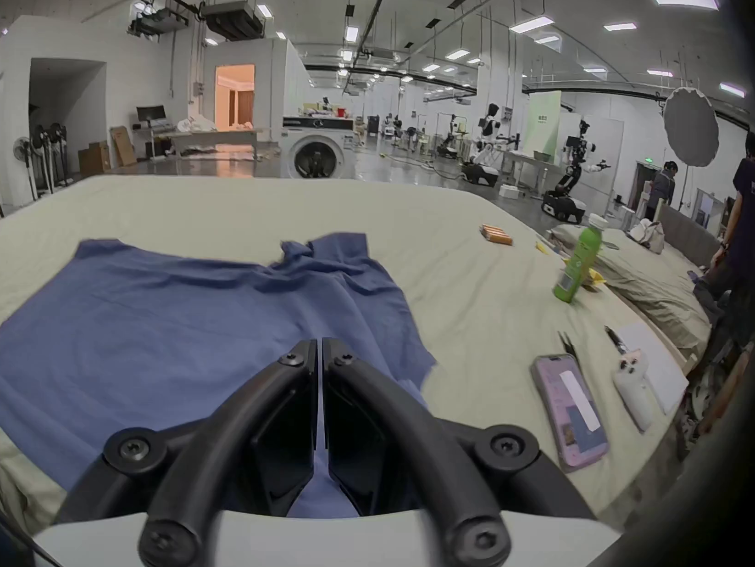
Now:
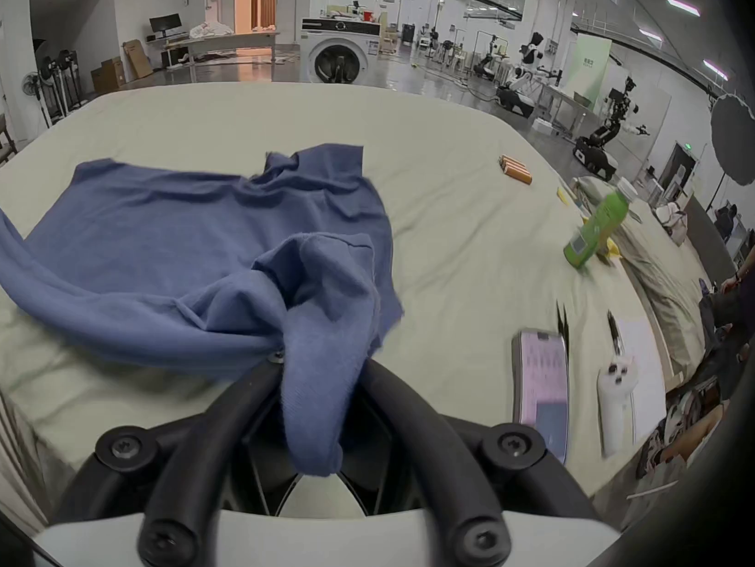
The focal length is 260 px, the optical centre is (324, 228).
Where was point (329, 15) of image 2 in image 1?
[306, 113]
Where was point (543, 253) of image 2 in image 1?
[537, 297]
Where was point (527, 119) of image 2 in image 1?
[493, 188]
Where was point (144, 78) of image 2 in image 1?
[128, 166]
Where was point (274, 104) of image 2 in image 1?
[271, 199]
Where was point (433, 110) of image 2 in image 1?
[413, 195]
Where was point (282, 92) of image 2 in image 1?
[274, 188]
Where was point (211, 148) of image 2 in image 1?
[221, 238]
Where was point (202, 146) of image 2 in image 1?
[211, 235]
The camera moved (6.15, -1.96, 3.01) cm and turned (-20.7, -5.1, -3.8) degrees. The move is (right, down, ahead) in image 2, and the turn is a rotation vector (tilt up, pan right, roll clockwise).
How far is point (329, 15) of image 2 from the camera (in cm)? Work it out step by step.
Match in image 1: (306, 113)
Lens distortion: too large to triangulate
Depth by eye ≈ 156.9 cm
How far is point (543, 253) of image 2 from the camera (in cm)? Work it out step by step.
Match in image 1: (537, 297)
Lens distortion: too large to triangulate
Depth by eye ≈ 33.0 cm
